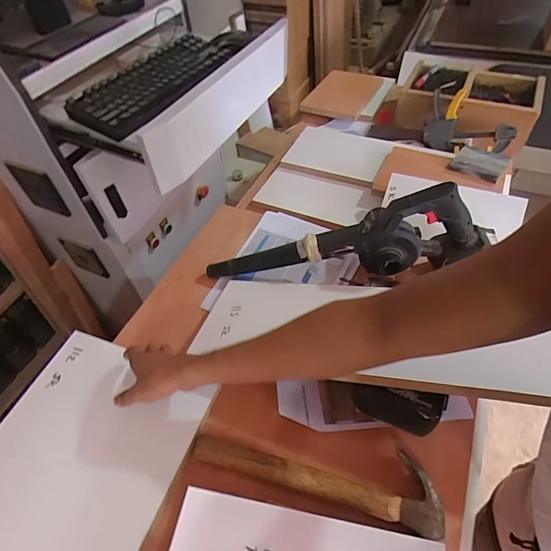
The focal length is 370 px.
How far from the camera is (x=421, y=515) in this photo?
44.5 cm

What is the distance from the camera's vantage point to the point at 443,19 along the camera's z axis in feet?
5.666

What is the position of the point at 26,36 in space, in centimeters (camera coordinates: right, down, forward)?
(-51.6, -49.6, 77.0)

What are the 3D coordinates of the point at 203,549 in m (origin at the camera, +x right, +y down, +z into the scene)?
(-0.076, 0.289, 0.392)

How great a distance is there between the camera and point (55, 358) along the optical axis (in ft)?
1.985

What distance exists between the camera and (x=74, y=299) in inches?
45.96

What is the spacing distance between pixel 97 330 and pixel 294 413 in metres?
0.960

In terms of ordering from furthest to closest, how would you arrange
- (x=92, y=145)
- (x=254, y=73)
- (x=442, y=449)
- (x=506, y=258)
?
(x=254, y=73) → (x=92, y=145) → (x=442, y=449) → (x=506, y=258)

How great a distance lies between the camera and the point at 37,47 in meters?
0.729

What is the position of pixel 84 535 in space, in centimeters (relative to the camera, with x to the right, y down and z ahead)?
(-26.5, 36.0, 51.4)

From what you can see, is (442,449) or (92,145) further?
(92,145)

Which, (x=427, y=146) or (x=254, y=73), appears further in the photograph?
(x=427, y=146)

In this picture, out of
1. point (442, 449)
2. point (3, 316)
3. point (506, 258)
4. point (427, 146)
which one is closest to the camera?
point (506, 258)

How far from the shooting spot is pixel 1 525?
1.615ft

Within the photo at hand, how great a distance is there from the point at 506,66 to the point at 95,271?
1.720m

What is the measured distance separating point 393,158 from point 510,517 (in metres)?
0.718

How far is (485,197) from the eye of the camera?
29.52 inches

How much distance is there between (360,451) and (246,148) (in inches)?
59.80

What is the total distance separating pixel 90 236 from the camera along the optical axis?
0.908 m

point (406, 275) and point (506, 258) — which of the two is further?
point (406, 275)

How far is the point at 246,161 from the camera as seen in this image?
1560 millimetres

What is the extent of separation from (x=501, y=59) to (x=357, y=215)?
124.0cm

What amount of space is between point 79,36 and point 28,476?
84.3cm
